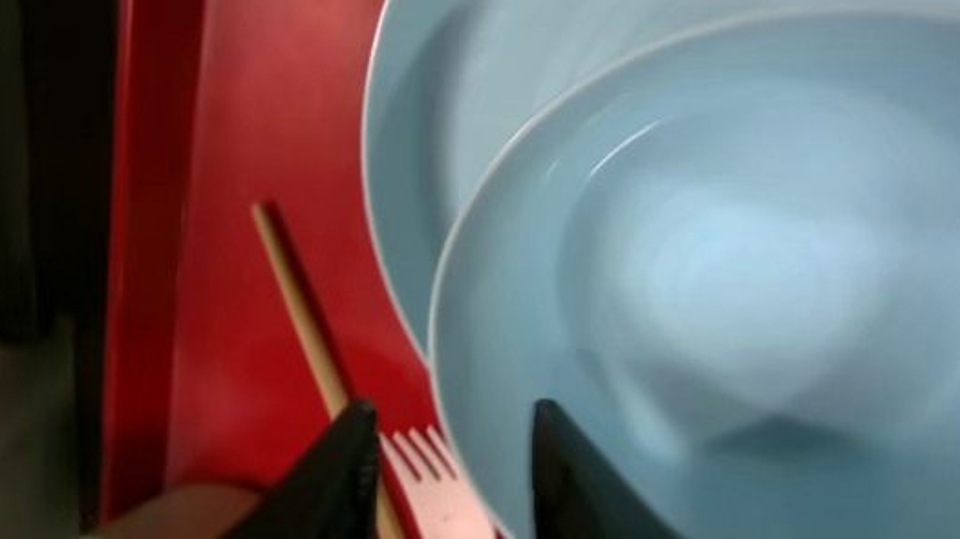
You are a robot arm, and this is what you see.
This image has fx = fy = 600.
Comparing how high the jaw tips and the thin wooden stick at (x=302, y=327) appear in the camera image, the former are lower.
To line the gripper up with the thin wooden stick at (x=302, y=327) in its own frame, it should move 4.7 centimeters left and 3.8 centimeters down.
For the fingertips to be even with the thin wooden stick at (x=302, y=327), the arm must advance 7.8 centimeters.
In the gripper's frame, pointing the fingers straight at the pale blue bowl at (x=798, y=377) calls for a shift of 8.0 centimeters right and 2.2 centimeters down.
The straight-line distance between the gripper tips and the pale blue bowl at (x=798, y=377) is 9.1 centimeters.
